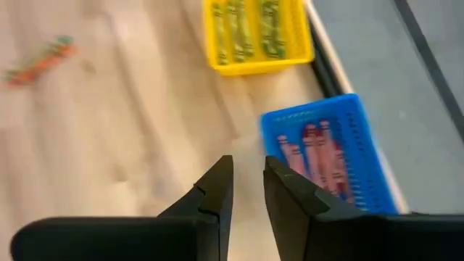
what's the in-plane offset to the yellow bin @ (301, 32) from the tool tip's line
In inches, please.
Answer:
Right: 2.8 inches, then up: 2.5 inches.
so is the blue bin @ (330, 148) left of the tool tip or what
(yes/no)
Answer:
No.
How far away along the pointing direction is the blue bin @ (330, 148) from the gripper fingertips, in inches?
Answer:
Roughly 6.7 inches.
What distance along the pointing axis separates the jaws from the yellow bin @ (301, 32), in inches?
Answer:
Roughly 7.8 inches.
